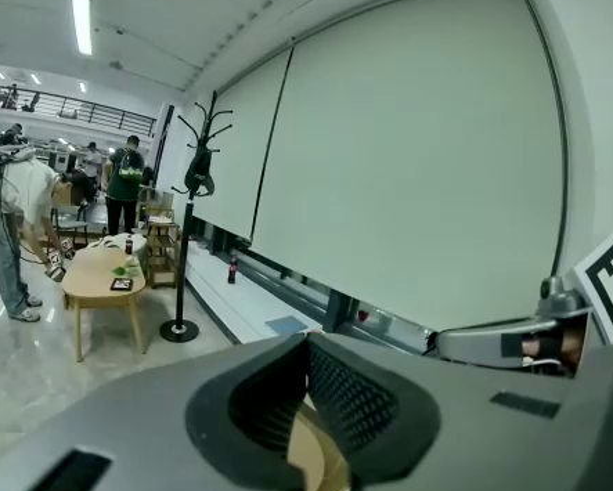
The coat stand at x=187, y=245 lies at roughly one hundred thirty-three centimetres from the camera.
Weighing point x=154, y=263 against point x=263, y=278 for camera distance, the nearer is point x=263, y=278.
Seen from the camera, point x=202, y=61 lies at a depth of two hundred ten centimetres.
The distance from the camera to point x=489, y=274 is sixty-four centimetres.
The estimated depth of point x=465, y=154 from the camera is sixty-eight centimetres.
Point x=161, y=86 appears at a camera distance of two hundred sixty-two centimetres.
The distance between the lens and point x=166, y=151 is three hundred fifty-three centimetres.
